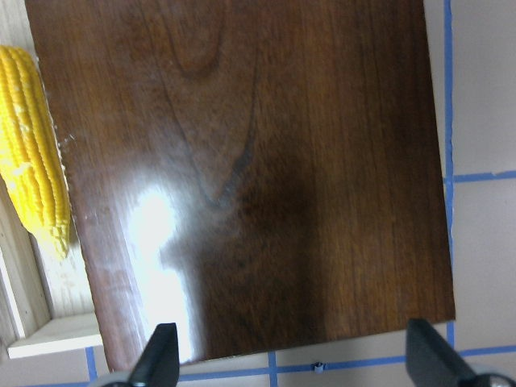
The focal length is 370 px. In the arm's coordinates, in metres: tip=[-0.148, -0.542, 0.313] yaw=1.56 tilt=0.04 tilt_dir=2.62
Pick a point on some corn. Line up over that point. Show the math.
Corn: at (33, 146)
Going straight down, the gripper lands at: (276, 264)
Gap right in the picture ≈ -0.191 m
Gap up in the picture ≈ 0.090 m
Picture right, in the arm's axes = (cos(yaw), sin(yaw)) = (cos(1.56), sin(1.56)) = (0.011, 1.000)
Picture up, in the arm's axes = (-sin(yaw), cos(yaw)) = (-1.000, 0.011)
Move = gap right * picture right + gap up * picture up = -0.191 * (0.011, 1.000) + 0.090 * (-1.000, 0.011) = (-0.092, -0.190) m
New position = tip + move = (-0.148, -0.542) + (-0.092, -0.190) = (-0.240, -0.732) m
Length of the move = sqrt((-0.092)^2 + (-0.190)^2) = 0.211 m
Lined up before moving (within 0.02 m)? 0.211 >= 0.02, so no
